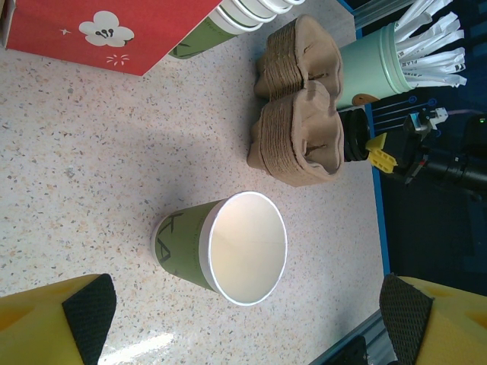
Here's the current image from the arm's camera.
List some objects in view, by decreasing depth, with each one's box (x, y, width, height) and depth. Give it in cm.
white paper-wrapped straw: [406, 78, 55, 10], 46.0 cm
white paper-wrapped straw: [411, 63, 55, 12], 45.4 cm
green paper cup: [337, 23, 76, 87], 44.5 cm
white paper-wrapped straw: [395, 13, 37, 30], 43.9 cm
white paper-wrapped straw: [404, 71, 63, 15], 43.2 cm
brown cardboard cup carrier: [247, 15, 97, 172], 32.5 cm
green paper cup: [151, 192, 137, 114], 29.0 cm
green paper cup: [168, 6, 95, 53], 25.8 cm
red box: [2, 0, 218, 75], 22.8 cm

